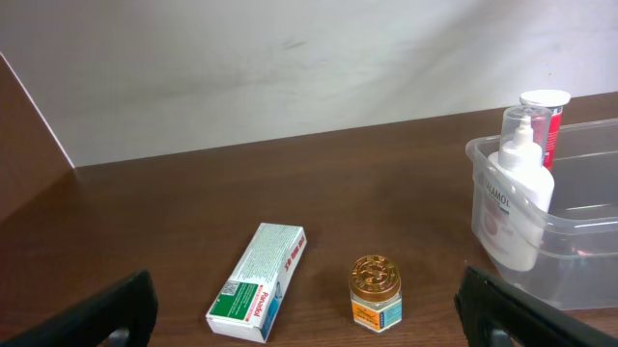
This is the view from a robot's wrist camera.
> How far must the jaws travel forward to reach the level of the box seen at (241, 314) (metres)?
0.105 m
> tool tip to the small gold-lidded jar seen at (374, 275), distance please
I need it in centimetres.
15.9 cm
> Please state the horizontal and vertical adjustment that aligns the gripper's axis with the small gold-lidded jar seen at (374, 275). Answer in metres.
right: 0.049 m, down: 0.103 m
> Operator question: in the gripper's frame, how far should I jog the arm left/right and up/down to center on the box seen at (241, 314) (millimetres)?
left: 55 mm, down: 140 mm
